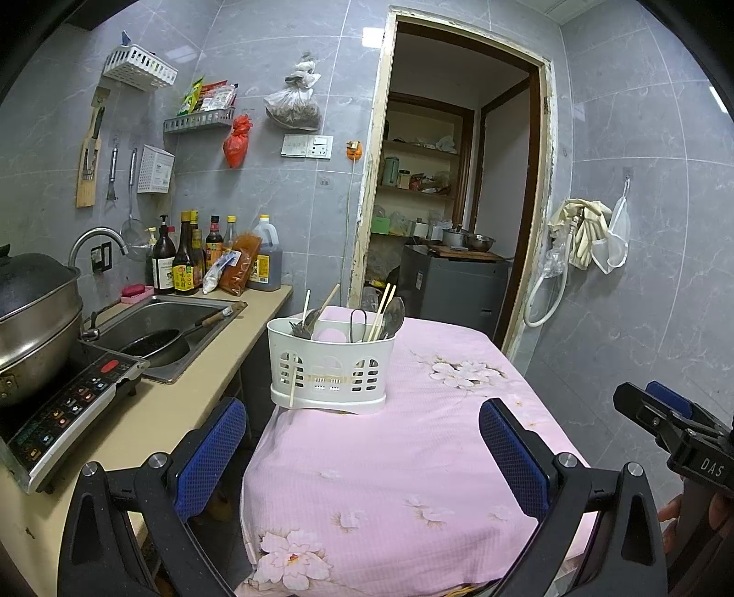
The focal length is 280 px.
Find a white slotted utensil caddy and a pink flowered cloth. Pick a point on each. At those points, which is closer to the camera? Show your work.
White slotted utensil caddy: at (330, 370), depth ≈ 39.2 cm
Pink flowered cloth: at (403, 459), depth ≈ 33.8 cm
Compare the depths: 33.8 < 39.2
Closer to the camera: pink flowered cloth
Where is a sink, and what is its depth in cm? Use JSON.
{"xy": [169, 322], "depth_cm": 70.3}
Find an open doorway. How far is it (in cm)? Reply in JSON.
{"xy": [449, 193], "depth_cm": 209.4}
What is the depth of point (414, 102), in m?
1.724
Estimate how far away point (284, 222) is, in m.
0.915
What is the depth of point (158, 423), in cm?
30.5
